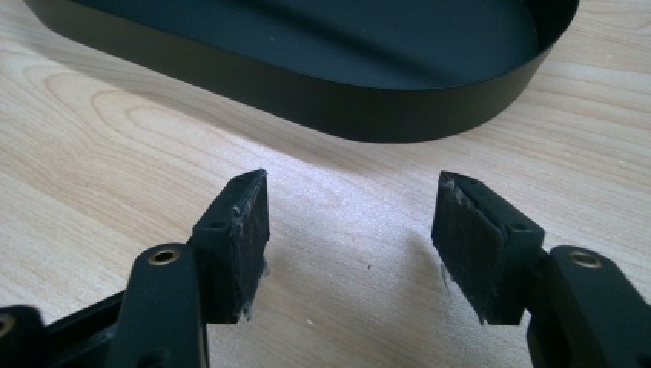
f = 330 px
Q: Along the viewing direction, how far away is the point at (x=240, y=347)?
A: The camera is 100 mm from the point at (x=240, y=347).
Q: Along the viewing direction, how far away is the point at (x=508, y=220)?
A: The camera is 69 mm from the point at (x=508, y=220).
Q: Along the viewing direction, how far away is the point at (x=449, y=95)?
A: The camera is 112 mm from the point at (x=449, y=95).
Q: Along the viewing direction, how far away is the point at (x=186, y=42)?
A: The camera is 127 mm from the point at (x=186, y=42).
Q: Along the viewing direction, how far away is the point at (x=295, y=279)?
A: The camera is 109 mm from the point at (x=295, y=279).
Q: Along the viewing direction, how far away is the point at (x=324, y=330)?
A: The camera is 101 mm from the point at (x=324, y=330).
